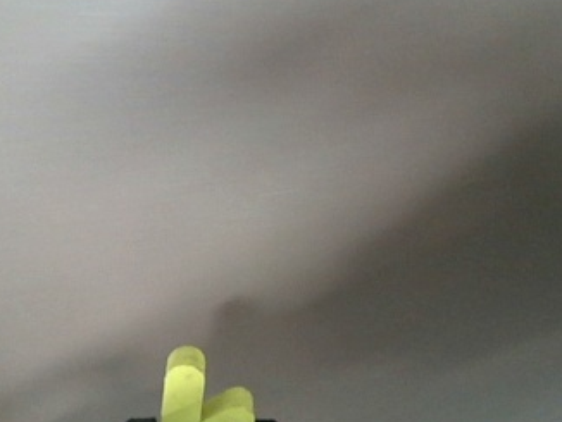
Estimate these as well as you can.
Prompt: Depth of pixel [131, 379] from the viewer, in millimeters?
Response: 189 mm

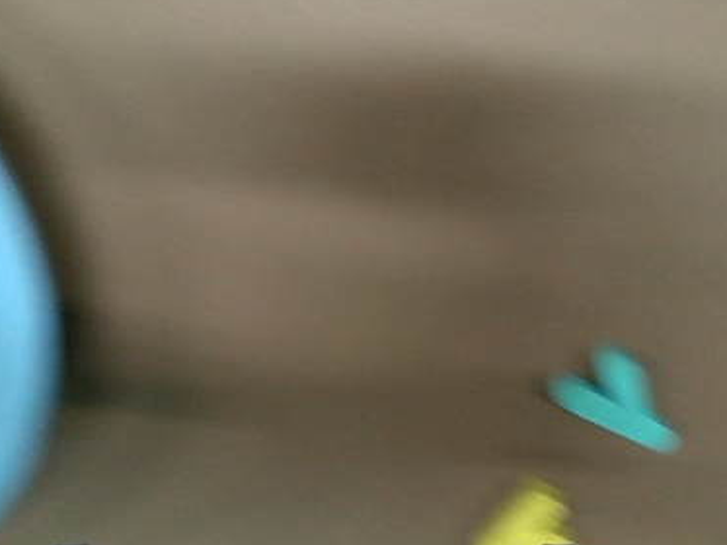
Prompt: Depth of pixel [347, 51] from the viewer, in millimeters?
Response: 191 mm

